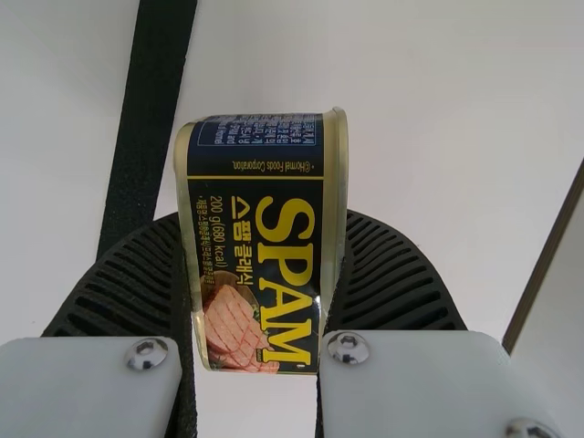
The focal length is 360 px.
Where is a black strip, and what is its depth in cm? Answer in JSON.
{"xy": [151, 119], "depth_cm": 17.9}
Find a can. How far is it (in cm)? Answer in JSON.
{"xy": [260, 237], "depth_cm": 9.7}
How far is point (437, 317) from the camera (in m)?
0.080
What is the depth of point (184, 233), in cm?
9.9
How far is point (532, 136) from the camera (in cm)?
24.6
